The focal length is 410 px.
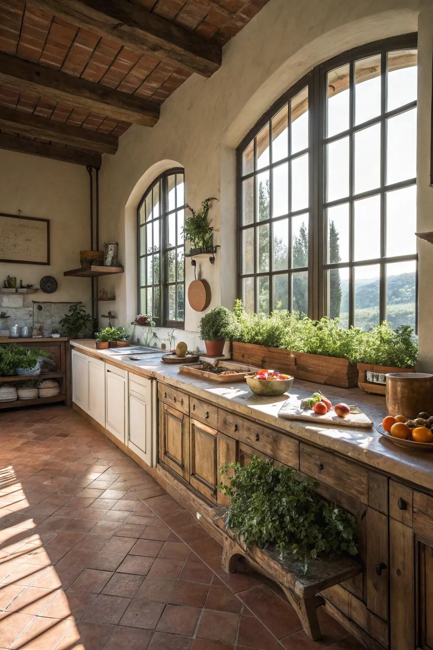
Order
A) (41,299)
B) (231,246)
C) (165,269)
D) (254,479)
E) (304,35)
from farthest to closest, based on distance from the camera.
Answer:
(41,299) → (165,269) → (231,246) → (304,35) → (254,479)

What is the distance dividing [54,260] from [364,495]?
6.12 m

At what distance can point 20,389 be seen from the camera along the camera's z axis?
577 cm

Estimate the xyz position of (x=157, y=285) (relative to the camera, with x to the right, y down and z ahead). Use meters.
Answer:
(-0.77, -0.52, 5.37)

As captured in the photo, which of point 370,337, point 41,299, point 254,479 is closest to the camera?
point 254,479

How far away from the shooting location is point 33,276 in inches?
251

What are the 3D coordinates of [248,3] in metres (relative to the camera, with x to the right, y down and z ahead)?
(0.26, -2.55, 3.25)

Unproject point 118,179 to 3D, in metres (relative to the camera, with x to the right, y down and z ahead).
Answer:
(-1.46, -2.17, 6.11)

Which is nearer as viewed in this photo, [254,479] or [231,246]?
[254,479]

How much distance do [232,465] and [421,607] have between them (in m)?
1.05

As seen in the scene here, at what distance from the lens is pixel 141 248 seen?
595 cm

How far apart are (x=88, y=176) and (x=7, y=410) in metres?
3.91

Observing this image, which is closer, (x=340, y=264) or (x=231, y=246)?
(x=340, y=264)

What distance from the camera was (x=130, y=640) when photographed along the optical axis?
1.78m

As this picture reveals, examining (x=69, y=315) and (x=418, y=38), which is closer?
(x=418, y=38)

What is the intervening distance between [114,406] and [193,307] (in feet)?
4.32

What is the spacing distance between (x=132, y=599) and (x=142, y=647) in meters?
0.32

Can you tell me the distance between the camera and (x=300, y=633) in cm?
181

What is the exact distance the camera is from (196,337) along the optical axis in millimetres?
4219

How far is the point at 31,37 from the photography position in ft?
12.5

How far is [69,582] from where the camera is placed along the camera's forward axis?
2.18 metres

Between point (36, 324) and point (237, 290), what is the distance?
3.85 metres

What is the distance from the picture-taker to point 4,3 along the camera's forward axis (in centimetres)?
329
